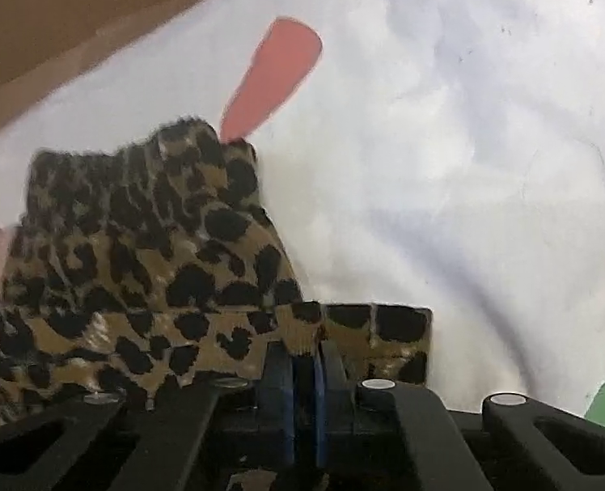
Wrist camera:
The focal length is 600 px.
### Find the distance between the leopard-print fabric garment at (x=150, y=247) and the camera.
About 9.4 inches

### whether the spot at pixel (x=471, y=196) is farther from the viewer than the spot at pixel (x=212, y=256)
Nope

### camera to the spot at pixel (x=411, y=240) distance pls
About 8.2 inches

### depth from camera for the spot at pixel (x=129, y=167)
About 9.9 inches

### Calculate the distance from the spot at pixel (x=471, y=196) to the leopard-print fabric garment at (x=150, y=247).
About 5.0 inches

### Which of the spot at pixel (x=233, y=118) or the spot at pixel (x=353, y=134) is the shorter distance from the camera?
The spot at pixel (x=353, y=134)

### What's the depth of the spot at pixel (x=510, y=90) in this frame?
About 7.4 inches

